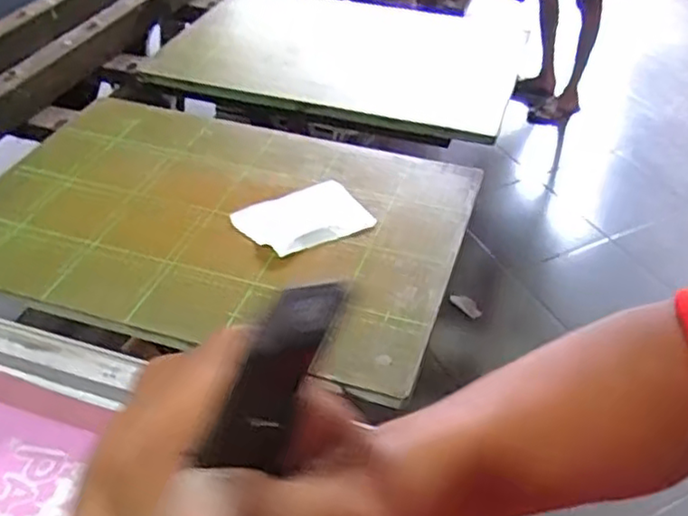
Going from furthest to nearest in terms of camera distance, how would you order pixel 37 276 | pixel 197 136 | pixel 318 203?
pixel 197 136 > pixel 318 203 > pixel 37 276

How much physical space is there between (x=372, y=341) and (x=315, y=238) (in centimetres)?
16.6

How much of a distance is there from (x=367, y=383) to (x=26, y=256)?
0.42 metres

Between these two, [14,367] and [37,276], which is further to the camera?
[37,276]

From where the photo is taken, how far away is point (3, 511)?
1.796 ft

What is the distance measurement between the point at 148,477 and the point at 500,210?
8.594 ft

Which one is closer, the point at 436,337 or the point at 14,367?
the point at 14,367

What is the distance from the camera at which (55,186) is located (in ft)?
2.90

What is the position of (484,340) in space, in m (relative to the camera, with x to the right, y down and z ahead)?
(0.425, 0.250, 2.031)

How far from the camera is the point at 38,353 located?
0.64 metres

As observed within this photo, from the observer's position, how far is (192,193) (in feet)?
2.84

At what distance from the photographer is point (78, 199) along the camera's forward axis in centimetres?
87.2

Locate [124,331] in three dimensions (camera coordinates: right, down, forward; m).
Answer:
(-0.229, 0.076, 0.710)

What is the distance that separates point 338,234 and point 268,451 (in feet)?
2.15

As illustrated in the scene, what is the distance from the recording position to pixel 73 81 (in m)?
1.16

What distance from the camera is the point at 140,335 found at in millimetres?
706

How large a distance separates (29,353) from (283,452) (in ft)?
1.84

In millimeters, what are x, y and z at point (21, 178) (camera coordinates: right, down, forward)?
(-420, -103, 894)

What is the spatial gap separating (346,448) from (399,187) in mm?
743

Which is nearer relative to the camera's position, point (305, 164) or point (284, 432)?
point (284, 432)

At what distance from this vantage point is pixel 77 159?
92.2 centimetres

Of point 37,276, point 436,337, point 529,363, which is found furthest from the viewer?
point 436,337

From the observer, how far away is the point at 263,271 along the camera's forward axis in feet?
2.48
